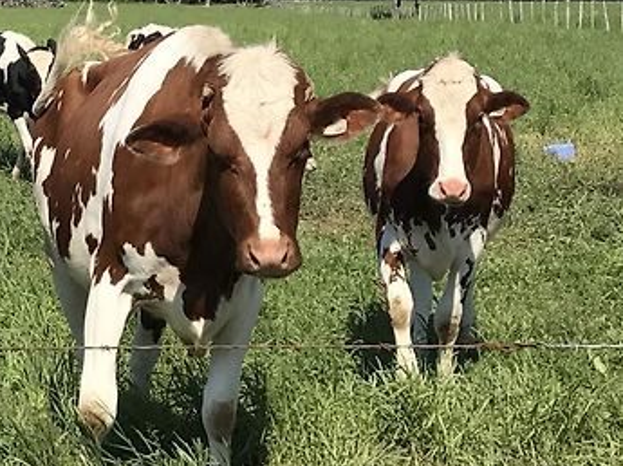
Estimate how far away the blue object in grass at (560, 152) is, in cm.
1269.1
